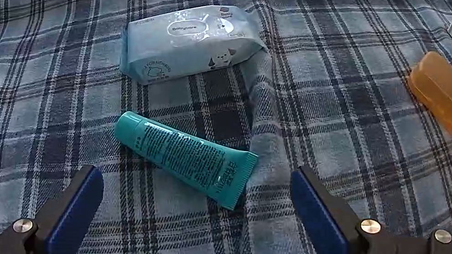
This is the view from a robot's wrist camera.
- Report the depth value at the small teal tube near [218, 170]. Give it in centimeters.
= 12.5
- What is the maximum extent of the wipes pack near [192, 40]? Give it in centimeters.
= 8.6
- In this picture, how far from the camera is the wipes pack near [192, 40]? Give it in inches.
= 6.3
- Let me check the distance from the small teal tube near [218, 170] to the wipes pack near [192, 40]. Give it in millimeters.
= 75
